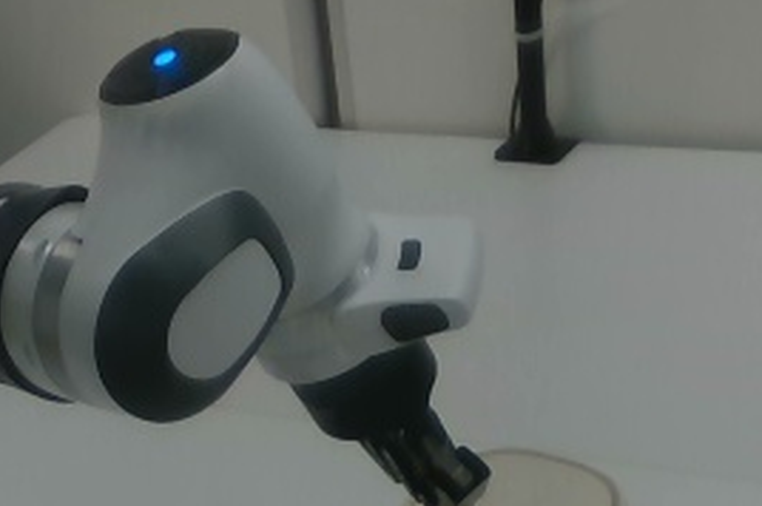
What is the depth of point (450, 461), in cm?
91.8
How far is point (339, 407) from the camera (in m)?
0.895
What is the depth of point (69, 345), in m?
0.768
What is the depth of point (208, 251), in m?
0.761
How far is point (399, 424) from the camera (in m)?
0.905
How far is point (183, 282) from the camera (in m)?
0.754
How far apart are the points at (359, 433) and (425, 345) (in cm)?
5.8
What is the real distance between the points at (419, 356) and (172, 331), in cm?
18.6
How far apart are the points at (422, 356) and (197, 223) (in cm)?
18.3
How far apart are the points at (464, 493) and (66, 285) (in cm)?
26.0
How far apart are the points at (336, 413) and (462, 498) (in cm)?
8.2
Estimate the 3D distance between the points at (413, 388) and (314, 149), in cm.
14.9
